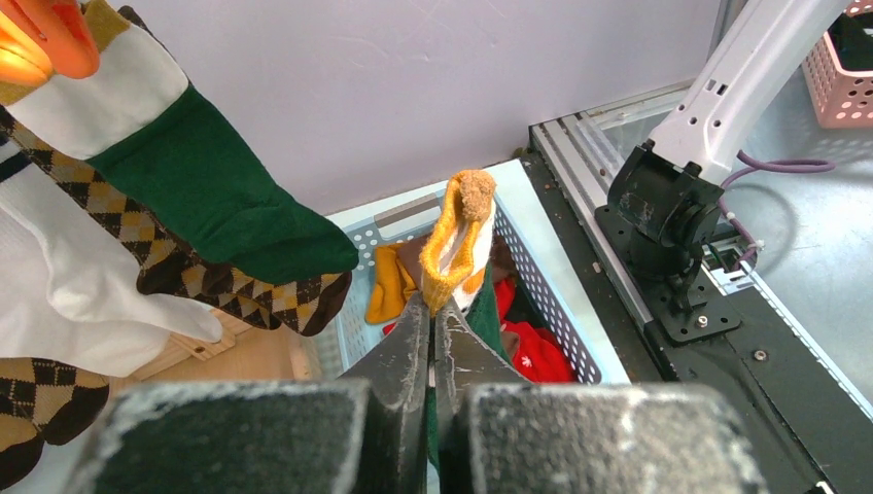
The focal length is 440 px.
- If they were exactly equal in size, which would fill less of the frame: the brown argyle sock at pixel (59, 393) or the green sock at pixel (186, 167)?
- the brown argyle sock
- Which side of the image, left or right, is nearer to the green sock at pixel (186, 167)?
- left
